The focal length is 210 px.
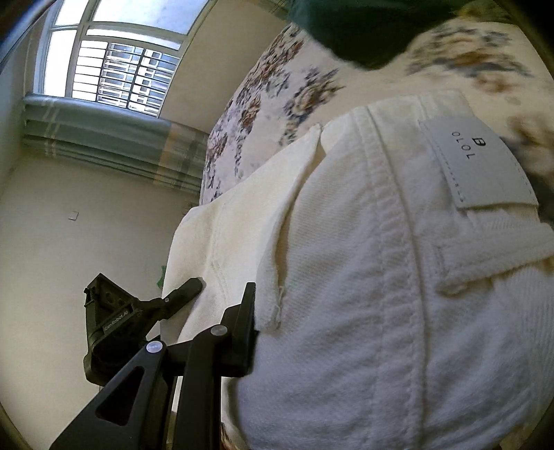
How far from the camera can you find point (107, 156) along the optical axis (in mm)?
1413

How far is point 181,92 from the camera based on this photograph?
4.244 ft

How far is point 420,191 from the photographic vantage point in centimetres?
6.9

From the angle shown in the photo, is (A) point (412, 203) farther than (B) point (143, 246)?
No

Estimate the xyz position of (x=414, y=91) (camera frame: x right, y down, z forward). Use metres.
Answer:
(0.089, -0.092, 0.092)

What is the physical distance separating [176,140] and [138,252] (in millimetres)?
1074

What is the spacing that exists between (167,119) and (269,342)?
6.533ft

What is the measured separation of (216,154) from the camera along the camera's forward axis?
440 millimetres

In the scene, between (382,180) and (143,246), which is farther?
(143,246)

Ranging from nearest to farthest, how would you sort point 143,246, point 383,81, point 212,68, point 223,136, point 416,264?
1. point 416,264
2. point 383,81
3. point 223,136
4. point 212,68
5. point 143,246

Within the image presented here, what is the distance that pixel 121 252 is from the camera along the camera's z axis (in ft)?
5.089

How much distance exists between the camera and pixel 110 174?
161.7 cm

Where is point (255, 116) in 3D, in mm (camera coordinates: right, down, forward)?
(-35, -182, 295)

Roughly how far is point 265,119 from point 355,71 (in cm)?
15.0

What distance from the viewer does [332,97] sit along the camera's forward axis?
0.157 metres

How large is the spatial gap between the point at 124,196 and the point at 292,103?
2.201 meters

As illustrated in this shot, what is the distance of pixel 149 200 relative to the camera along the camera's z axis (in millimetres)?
1897
